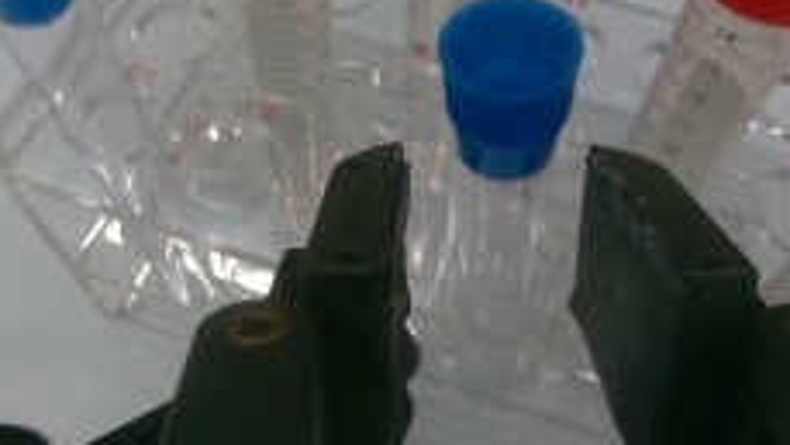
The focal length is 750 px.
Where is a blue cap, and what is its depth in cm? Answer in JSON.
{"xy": [508, 39], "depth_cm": 7.0}
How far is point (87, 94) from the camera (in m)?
0.13
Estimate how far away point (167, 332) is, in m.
0.18
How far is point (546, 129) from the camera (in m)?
0.07
